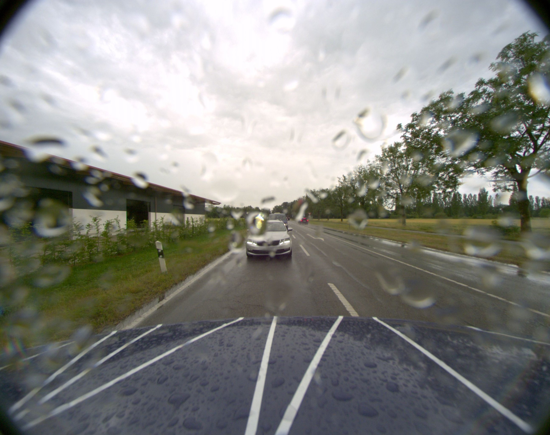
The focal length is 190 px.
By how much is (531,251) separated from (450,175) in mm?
8151

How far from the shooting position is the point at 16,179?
17.6 metres

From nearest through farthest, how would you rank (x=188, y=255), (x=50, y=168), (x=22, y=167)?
(x=188, y=255) < (x=22, y=167) < (x=50, y=168)

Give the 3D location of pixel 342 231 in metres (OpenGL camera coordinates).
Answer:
(7.25, -1.30, -21.19)

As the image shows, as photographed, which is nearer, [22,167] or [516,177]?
[516,177]

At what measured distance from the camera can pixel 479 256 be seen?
796cm

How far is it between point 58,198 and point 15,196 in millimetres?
6584

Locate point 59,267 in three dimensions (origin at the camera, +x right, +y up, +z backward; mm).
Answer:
(-7393, -1634, -6582)

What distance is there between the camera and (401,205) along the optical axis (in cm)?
2748

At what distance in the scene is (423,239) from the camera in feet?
46.4

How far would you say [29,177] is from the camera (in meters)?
18.5

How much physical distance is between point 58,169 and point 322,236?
28677 mm

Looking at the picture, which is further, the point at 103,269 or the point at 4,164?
the point at 4,164

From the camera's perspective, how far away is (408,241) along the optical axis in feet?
42.1

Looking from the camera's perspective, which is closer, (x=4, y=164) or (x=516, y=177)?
(x=516, y=177)

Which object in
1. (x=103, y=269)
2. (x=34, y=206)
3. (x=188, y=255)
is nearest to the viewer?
(x=103, y=269)

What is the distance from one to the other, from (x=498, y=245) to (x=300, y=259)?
11838 millimetres

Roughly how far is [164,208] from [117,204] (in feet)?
39.3

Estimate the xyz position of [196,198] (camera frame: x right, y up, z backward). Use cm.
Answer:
(-2097, 561, -5088)

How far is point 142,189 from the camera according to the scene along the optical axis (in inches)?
1337

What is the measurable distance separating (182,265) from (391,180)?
32.3 meters

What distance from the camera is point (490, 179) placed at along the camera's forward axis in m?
16.9

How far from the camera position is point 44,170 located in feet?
64.7
